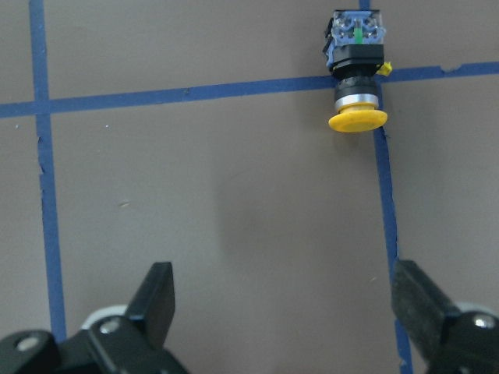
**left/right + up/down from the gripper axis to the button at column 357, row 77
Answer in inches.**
Right: 2.1 inches and up: 3.6 inches

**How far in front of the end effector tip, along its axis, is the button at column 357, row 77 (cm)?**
10.5 centimeters

